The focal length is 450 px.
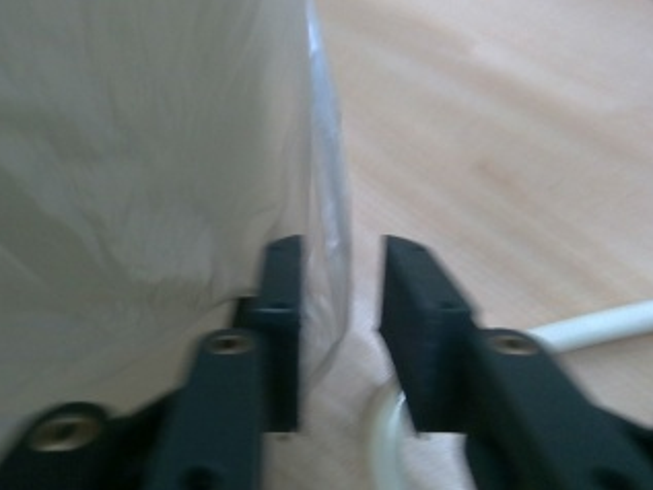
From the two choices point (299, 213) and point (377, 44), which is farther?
point (377, 44)

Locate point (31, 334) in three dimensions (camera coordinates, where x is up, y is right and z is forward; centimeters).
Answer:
(-3.1, -10.1, 14.7)

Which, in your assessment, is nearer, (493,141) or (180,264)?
(180,264)

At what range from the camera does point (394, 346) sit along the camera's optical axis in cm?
9.0

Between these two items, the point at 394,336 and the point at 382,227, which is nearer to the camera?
the point at 394,336

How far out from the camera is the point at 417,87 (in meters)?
0.19

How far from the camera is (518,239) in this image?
0.533 feet

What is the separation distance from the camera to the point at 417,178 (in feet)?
0.57

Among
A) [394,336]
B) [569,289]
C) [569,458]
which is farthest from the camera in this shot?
[569,289]

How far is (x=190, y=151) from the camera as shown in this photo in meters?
0.17

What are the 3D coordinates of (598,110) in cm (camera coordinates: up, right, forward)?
(5.4, 10.9, 18.5)

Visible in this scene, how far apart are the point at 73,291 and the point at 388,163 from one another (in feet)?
0.41

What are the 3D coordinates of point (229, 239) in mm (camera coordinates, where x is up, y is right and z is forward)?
(2, -35, 162)

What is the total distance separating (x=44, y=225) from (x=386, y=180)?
130mm

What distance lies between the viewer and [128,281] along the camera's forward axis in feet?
0.51

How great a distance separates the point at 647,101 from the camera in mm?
186

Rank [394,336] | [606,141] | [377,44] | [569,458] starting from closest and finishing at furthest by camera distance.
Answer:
[569,458] → [394,336] → [606,141] → [377,44]

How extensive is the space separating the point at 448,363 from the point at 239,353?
0.04 meters

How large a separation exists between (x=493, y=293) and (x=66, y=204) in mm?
157

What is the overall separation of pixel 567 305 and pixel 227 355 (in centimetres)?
12.9

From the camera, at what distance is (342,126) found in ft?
0.60

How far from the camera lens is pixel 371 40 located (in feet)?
0.67

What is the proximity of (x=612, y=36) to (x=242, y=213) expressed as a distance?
0.18 m
